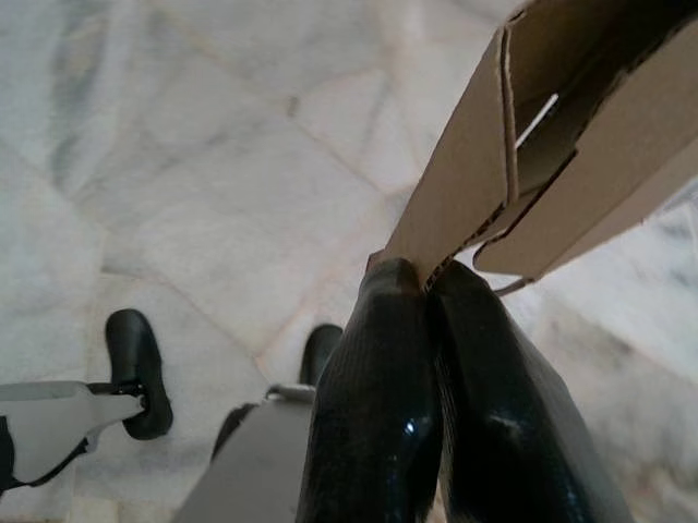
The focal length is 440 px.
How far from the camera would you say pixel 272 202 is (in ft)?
2.235

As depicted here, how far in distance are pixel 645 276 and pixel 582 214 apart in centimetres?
66.8

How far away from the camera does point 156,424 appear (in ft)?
2.065

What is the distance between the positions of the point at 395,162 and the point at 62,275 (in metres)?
0.547

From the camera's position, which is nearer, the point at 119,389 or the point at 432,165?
the point at 432,165

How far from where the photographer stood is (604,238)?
0.342ft

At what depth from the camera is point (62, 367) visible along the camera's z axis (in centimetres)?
68.9

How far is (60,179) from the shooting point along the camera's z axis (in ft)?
2.301

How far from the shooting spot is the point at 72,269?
2.274 feet

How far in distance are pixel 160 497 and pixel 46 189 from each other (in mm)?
512

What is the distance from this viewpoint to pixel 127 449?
2.225 feet

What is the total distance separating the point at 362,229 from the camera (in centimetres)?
67.4

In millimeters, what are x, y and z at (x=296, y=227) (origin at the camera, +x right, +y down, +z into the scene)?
(-81, -46, 678)

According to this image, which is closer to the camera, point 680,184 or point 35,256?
point 680,184

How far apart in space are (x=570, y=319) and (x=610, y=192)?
62.5 centimetres

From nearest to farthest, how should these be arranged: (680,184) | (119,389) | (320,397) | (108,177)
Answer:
(320,397), (680,184), (119,389), (108,177)

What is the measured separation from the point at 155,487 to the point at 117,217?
16.46 inches

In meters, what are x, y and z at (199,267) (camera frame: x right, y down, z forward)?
(-0.230, 0.016, 0.680)

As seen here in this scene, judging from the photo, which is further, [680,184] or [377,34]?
[377,34]

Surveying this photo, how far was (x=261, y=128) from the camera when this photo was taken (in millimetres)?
687

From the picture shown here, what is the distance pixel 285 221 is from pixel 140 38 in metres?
0.373

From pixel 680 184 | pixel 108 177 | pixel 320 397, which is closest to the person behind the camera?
pixel 320 397

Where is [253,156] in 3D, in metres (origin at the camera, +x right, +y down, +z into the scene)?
(-0.148, -0.156, 0.686)
